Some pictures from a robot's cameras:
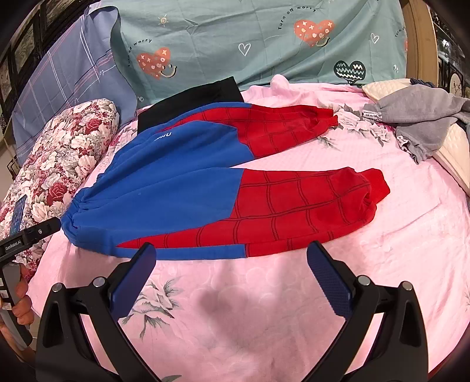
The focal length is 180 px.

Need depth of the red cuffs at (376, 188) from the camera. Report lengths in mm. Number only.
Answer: 204
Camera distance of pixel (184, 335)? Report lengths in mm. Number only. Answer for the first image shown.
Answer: 140
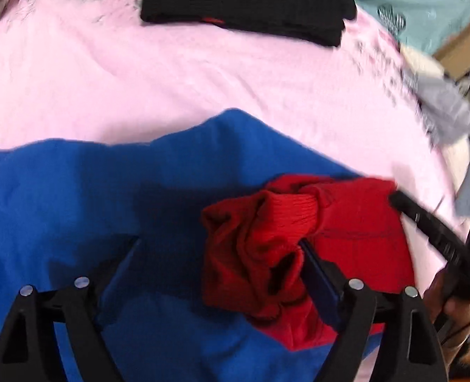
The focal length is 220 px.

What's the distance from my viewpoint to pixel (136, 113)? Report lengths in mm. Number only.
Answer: 137
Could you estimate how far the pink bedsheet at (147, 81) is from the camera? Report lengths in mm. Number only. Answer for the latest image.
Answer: 144
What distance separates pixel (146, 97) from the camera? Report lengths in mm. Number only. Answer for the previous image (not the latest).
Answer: 655
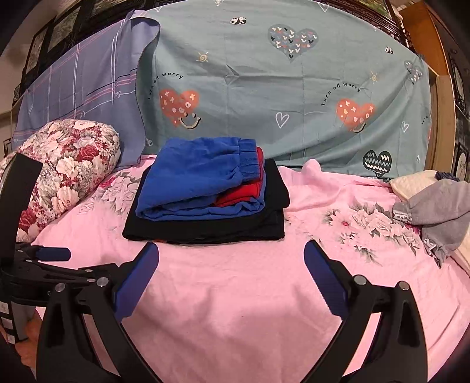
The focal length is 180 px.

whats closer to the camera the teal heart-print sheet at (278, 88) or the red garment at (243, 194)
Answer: red garment
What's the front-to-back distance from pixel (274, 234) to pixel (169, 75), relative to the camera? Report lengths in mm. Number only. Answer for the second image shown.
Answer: 61
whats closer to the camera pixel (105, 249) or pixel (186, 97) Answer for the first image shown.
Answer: pixel (105, 249)
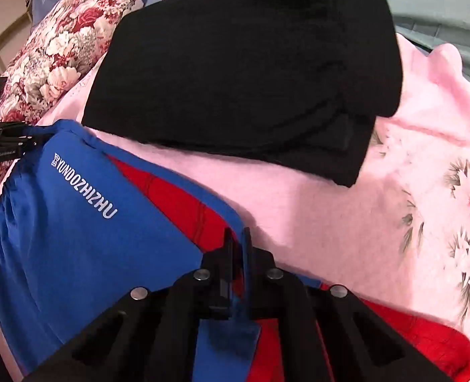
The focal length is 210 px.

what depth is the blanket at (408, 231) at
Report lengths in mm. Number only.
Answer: 97
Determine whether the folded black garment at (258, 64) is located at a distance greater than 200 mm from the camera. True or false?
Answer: false
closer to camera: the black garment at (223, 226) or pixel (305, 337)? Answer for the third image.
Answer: pixel (305, 337)
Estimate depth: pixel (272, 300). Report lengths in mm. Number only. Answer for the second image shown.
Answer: 87
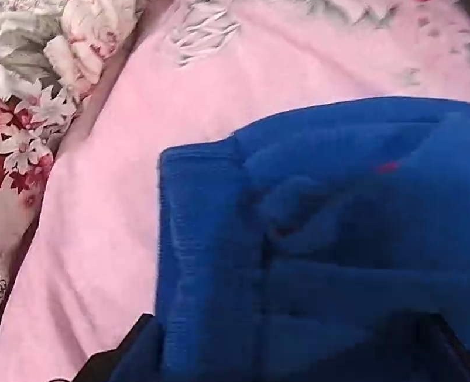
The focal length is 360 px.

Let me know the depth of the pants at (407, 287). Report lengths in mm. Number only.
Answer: 99
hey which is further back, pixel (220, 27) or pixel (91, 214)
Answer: pixel (220, 27)
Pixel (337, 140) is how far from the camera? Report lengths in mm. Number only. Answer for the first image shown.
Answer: 332
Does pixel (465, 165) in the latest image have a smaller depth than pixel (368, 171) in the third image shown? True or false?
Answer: true
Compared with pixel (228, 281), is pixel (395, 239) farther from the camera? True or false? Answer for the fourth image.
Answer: true
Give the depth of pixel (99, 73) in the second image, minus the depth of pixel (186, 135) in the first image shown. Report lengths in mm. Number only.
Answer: -196
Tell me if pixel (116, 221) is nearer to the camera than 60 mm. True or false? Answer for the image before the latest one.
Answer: false
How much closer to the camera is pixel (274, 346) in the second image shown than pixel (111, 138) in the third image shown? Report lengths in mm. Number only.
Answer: 359
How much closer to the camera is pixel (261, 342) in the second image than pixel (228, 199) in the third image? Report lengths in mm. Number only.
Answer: 151
